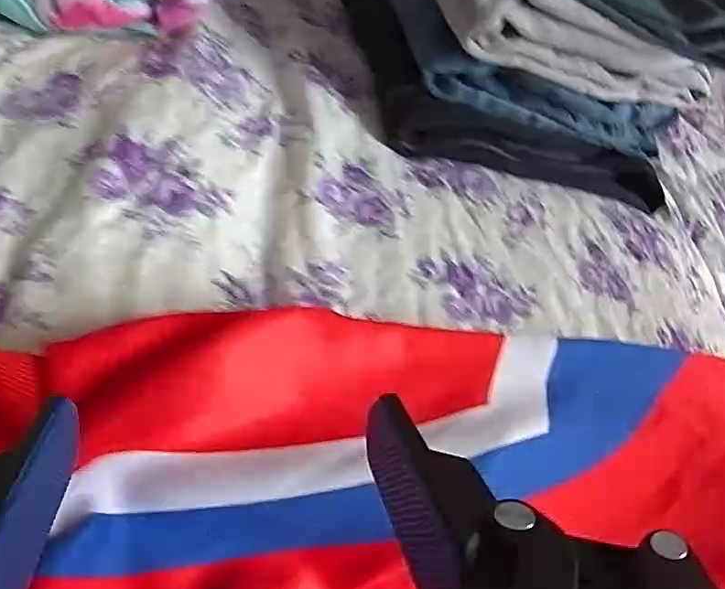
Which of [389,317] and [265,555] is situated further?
[389,317]

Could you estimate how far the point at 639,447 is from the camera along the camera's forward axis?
0.240 m

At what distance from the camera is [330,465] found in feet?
0.536

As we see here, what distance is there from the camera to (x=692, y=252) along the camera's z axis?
15.50 inches

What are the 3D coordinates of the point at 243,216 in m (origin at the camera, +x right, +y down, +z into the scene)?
(-0.049, -0.032, 0.228)

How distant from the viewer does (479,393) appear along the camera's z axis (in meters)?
0.209

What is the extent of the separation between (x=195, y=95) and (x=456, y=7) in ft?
0.473

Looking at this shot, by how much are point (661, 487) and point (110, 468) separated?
0.790 feet

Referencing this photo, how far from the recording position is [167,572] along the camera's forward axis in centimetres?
12.7

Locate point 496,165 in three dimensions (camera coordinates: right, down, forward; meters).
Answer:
(0.087, -0.079, 0.342)

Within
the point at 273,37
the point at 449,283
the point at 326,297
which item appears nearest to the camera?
the point at 326,297

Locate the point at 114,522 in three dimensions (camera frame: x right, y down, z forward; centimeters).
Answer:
(-5.8, 5.8, 12.1)

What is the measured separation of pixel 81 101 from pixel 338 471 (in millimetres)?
193

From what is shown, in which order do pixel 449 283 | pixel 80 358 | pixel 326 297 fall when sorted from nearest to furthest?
pixel 80 358, pixel 326 297, pixel 449 283

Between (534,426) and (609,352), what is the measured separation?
0.080 meters

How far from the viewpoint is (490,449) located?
0.195 metres

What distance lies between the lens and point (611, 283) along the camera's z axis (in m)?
0.317

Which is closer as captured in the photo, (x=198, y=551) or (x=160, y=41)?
(x=198, y=551)

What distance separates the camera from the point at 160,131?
0.731ft

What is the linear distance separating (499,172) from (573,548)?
0.967 feet

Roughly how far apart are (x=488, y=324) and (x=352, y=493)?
0.120 m

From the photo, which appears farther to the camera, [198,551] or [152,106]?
[152,106]

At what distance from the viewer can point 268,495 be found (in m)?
0.149
